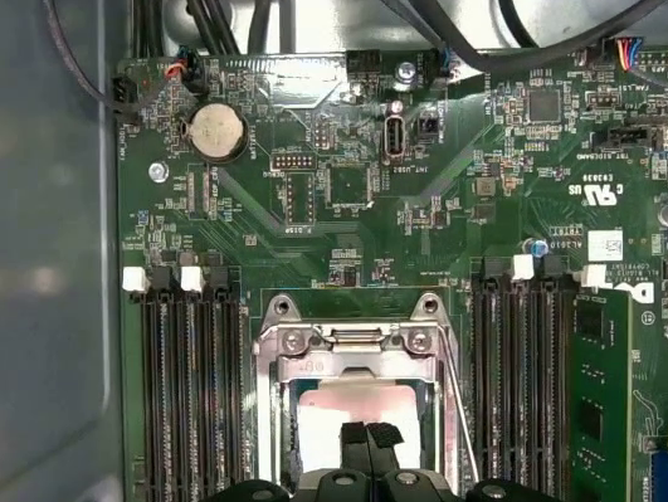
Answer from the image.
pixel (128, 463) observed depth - 19 centimeters
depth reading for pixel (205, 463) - 19 centimeters
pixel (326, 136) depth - 19 centimeters
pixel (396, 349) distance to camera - 18 centimeters
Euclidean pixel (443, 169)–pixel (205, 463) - 14 centimeters
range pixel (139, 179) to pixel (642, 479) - 22 centimeters
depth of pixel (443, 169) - 19 centimeters
